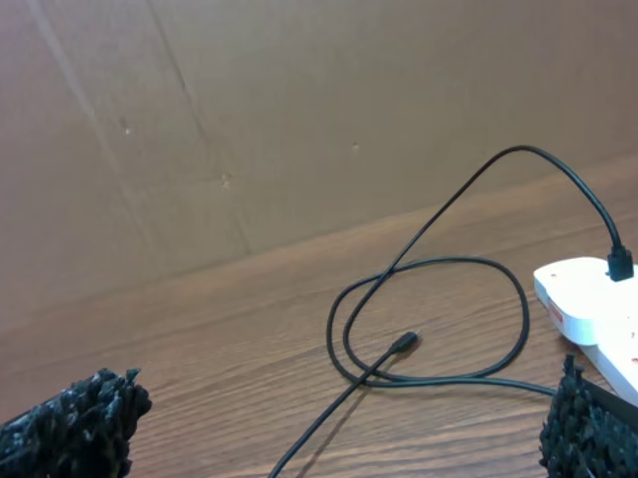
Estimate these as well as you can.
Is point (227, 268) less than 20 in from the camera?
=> No.
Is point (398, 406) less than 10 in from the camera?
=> No.
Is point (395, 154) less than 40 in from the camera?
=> Yes.
